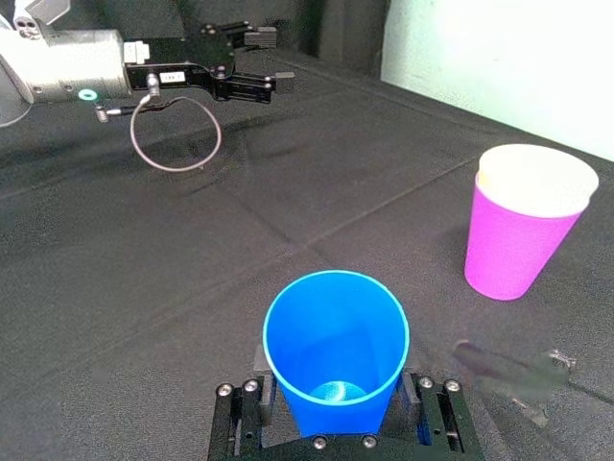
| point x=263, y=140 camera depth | 47.9 cm. |
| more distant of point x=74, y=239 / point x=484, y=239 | Point x=74, y=239. |
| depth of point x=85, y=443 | 20.4 cm. |
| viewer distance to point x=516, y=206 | 21.0 cm. |
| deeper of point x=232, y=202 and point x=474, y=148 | Point x=474, y=148. |
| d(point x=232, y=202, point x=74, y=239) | 14.7 cm. |
